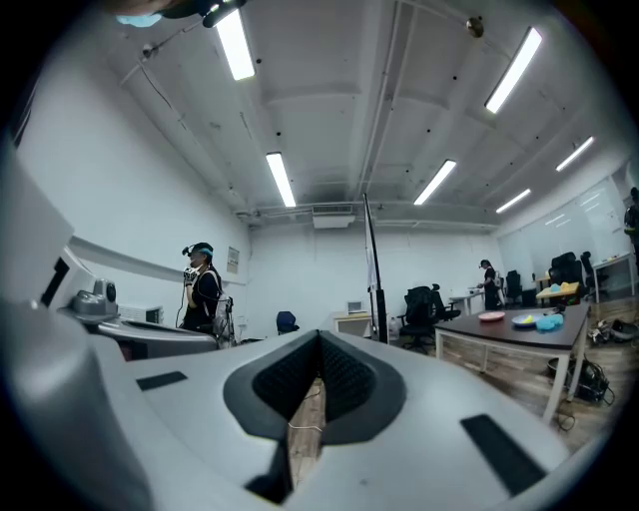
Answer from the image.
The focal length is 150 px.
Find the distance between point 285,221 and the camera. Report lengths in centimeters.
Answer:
approximately 399.1 centimeters
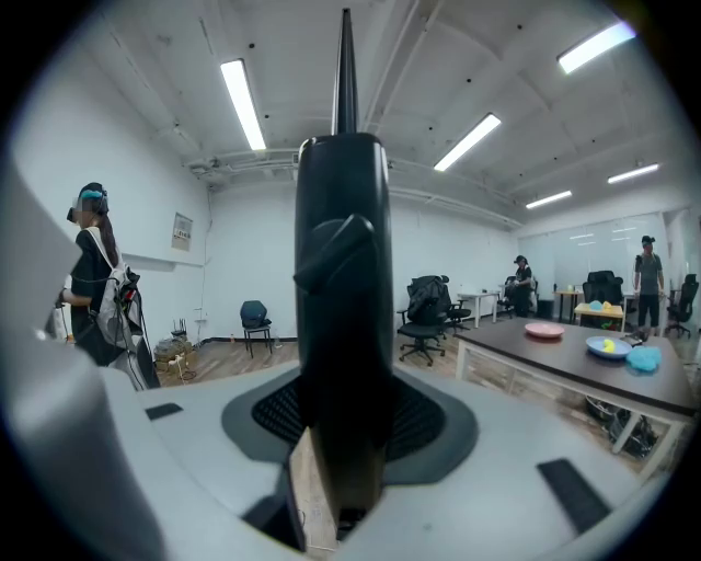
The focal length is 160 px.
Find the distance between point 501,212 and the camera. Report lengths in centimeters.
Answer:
approximately 369.6 centimeters
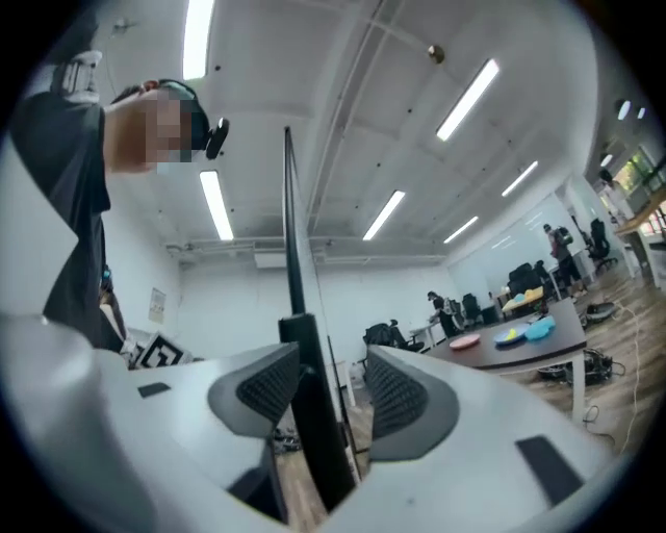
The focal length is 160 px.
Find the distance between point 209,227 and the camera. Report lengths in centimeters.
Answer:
approximately 248.5 centimeters
